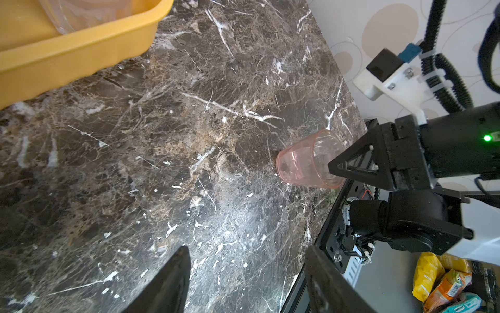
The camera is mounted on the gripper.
Question: What's the distance from the claw tips to the yellow plastic bin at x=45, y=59?
(A) 15.8 centimeters
(B) 11.2 centimeters
Answer: A

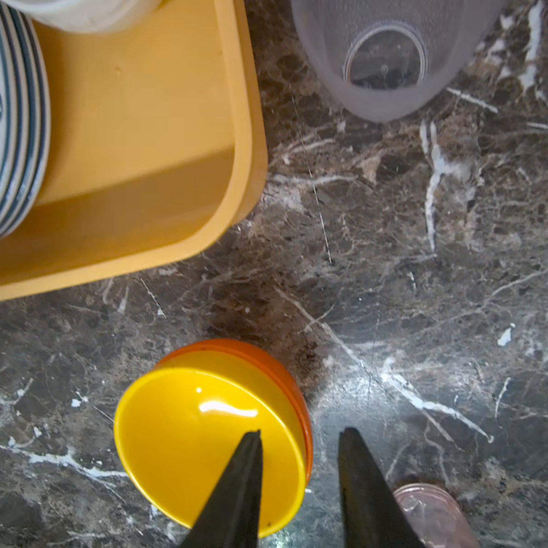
Question: What's the distance from the claw tips to the yellow bowl at x=187, y=412?
(A) 13.7 centimeters
(B) 8.5 centimeters
Answer: A

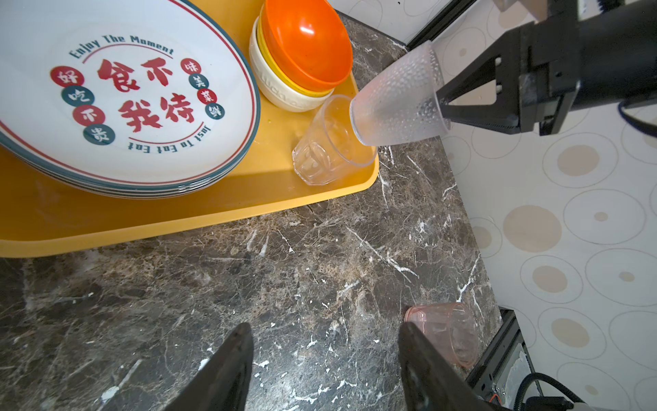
Question: What's the distance from the claw tips to the translucent cup at x=329, y=154?
(A) 9.6 centimeters
(B) 19.0 centimeters
(C) 4.8 centimeters
Answer: B

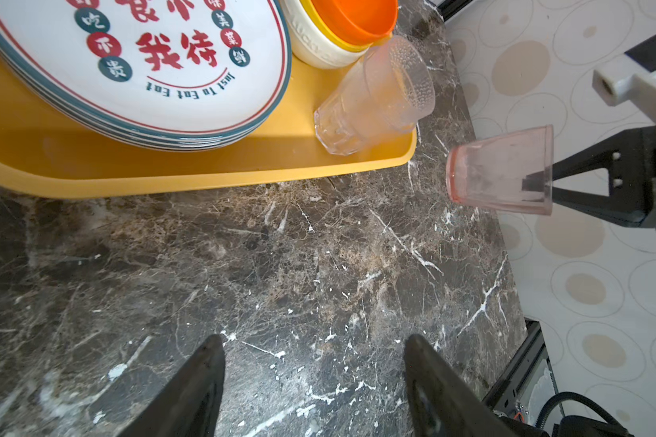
Question: What's the distance from the claw tips to the translucent cup at x=382, y=97?
(A) 20.3 centimeters
(B) 2.1 centimeters
(C) 4.5 centimeters
(D) 9.6 centimeters
Answer: A

